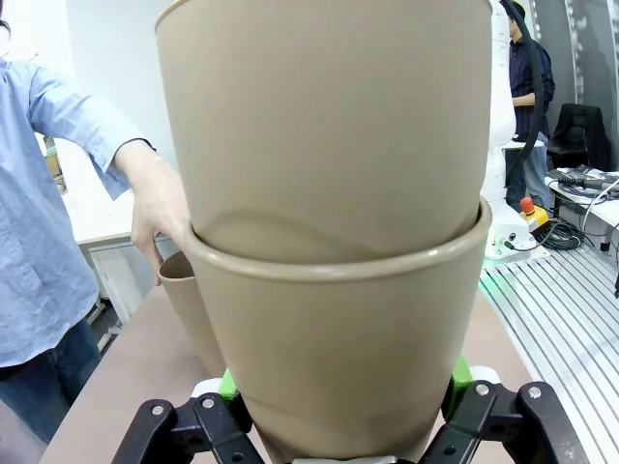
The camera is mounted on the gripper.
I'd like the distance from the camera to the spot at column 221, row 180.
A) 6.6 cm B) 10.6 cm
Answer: A
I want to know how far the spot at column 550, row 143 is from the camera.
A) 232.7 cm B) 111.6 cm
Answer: A
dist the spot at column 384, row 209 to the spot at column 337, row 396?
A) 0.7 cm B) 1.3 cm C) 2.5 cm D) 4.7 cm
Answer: D
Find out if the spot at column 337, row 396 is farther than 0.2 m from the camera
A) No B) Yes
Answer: A
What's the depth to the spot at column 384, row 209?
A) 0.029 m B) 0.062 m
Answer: B
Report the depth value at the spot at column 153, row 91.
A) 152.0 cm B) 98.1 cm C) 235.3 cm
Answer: C
